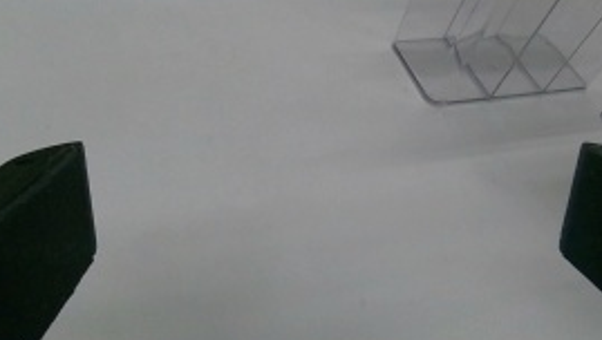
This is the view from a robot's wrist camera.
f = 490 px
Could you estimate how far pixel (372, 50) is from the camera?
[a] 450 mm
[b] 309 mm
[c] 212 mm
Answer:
b
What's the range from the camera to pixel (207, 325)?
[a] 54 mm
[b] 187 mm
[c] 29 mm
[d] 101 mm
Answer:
b
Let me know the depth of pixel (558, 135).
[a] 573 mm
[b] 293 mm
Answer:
b
